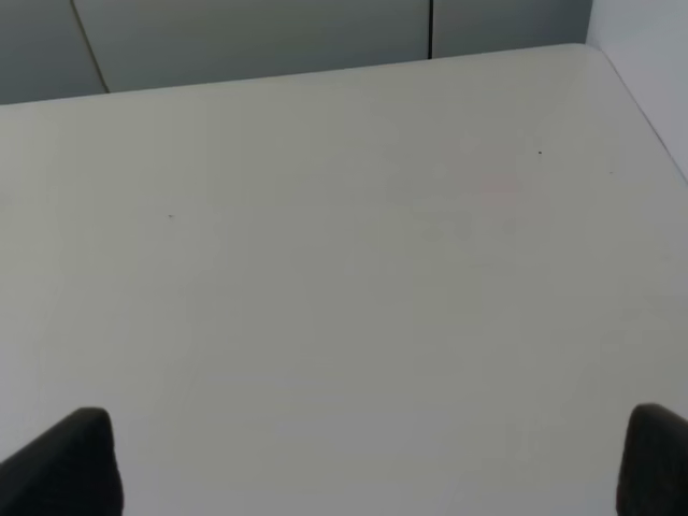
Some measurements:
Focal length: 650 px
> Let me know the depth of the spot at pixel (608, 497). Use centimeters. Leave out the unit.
36.5
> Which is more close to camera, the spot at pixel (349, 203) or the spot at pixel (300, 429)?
spot at pixel (300, 429)
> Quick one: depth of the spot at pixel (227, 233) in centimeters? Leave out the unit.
51.0
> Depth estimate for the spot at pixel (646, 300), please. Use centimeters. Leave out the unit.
45.1
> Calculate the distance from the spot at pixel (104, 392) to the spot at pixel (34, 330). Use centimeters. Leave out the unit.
8.0
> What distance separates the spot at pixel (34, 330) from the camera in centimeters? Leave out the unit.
45.6
